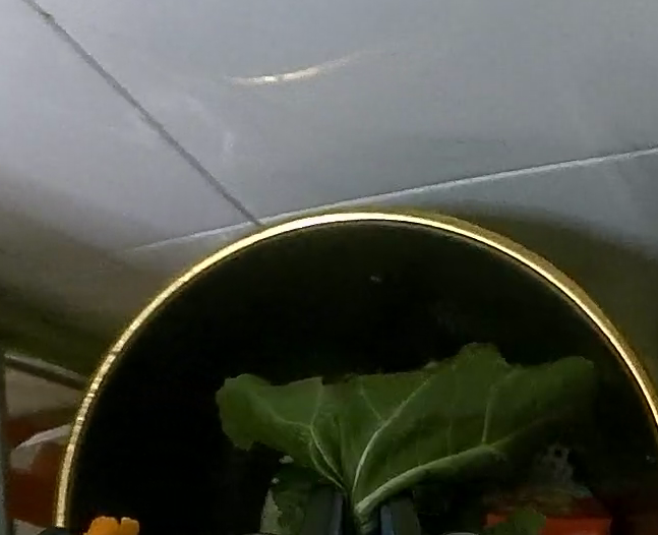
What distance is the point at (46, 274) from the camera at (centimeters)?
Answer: The z-distance from the camera to the point at (46, 274) is 37.1 cm.
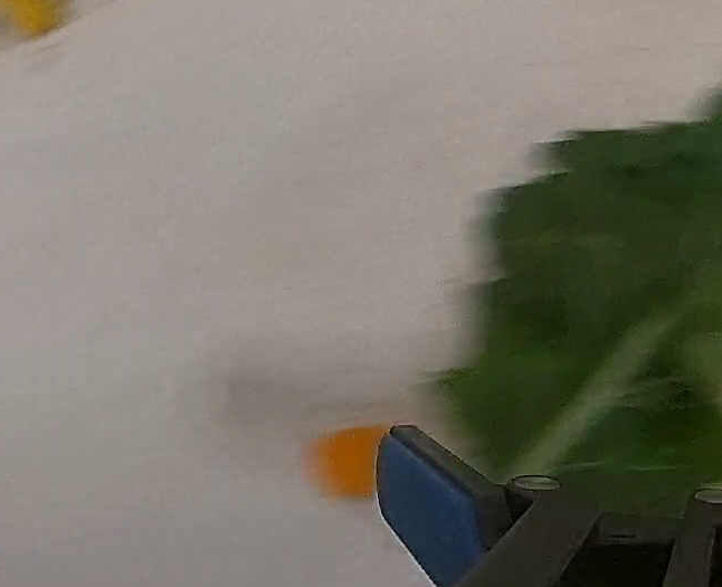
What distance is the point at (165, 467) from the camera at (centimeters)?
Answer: The z-distance from the camera to the point at (165, 467) is 24.5 cm.
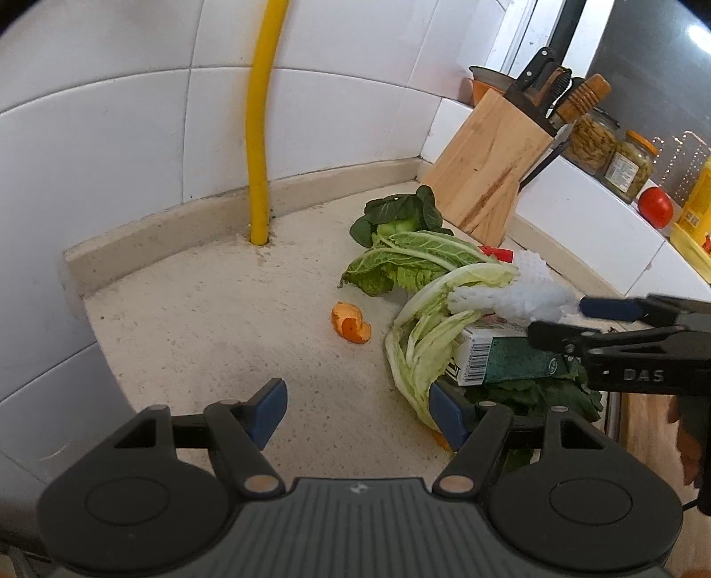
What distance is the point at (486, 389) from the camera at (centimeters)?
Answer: The z-distance from the camera to the point at (486, 389) is 22.9 cm.
